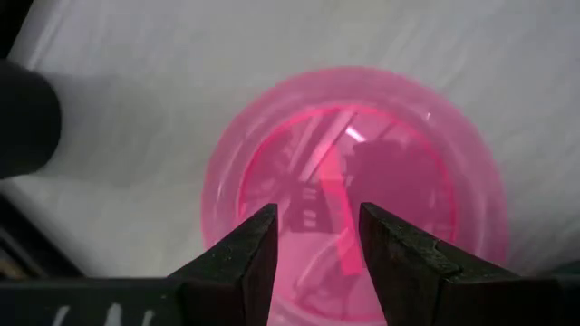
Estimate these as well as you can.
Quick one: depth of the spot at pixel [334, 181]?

0.16 m

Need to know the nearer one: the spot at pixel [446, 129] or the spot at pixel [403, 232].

the spot at pixel [403, 232]

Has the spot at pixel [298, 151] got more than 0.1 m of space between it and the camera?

yes

